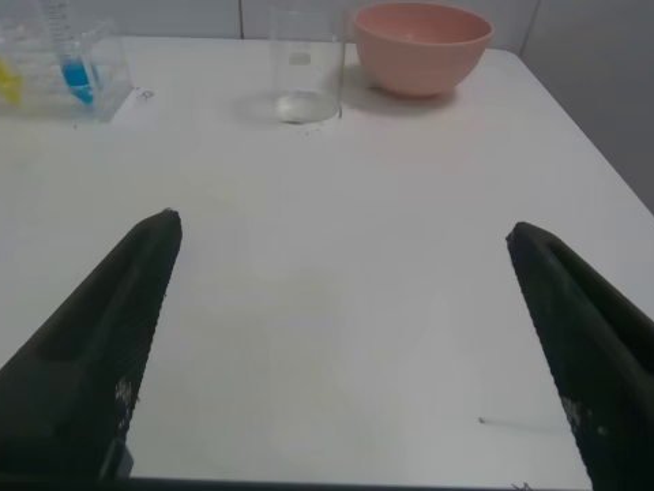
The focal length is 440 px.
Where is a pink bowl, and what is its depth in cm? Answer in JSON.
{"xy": [439, 29], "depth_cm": 52.3}
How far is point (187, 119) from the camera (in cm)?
44.8
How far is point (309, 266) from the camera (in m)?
0.299
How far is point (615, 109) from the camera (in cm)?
67.5
